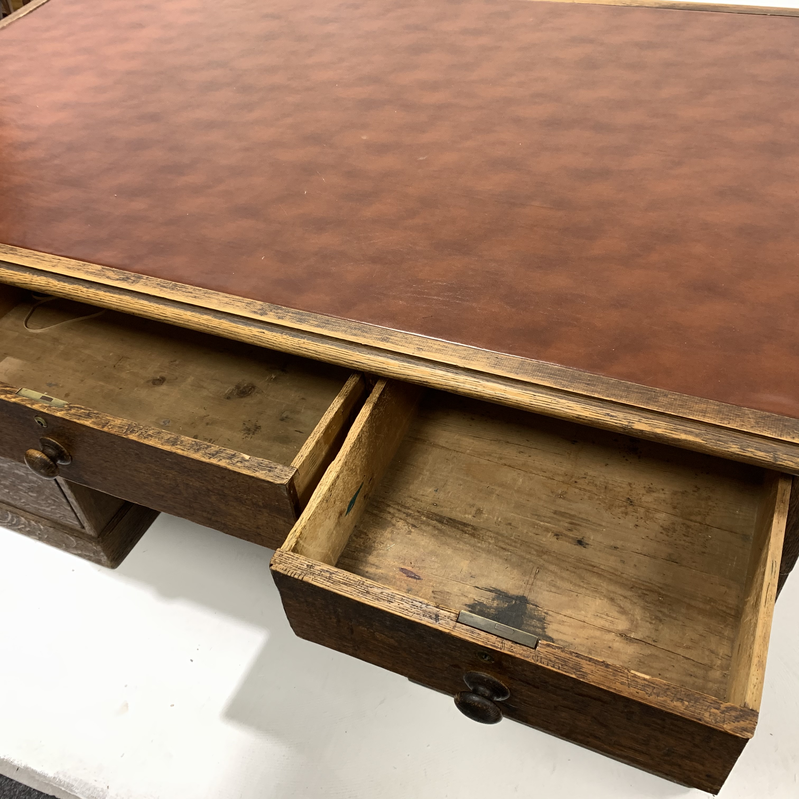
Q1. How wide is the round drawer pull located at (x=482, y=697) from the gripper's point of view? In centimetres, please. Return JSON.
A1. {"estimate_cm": 4.2}

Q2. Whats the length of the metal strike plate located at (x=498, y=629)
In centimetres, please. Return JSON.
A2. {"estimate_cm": 6.3}

